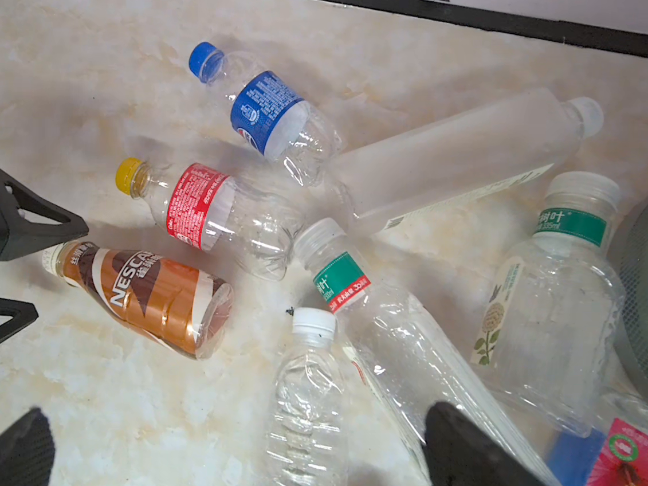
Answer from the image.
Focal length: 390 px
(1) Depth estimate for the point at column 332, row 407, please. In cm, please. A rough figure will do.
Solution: Looks like 31 cm.
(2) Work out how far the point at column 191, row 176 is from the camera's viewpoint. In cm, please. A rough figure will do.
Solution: Somewhere near 28 cm.
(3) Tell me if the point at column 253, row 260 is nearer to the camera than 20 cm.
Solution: no
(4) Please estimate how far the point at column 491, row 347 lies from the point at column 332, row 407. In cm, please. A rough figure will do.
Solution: Estimated: 12 cm.
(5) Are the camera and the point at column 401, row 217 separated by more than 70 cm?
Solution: no
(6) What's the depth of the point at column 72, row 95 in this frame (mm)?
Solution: Maybe 344 mm.
